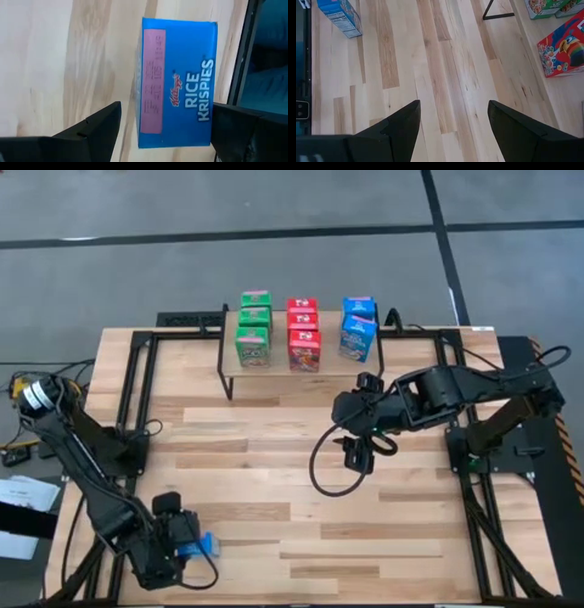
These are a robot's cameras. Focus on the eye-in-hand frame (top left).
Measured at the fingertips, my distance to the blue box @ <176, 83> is 41 mm.
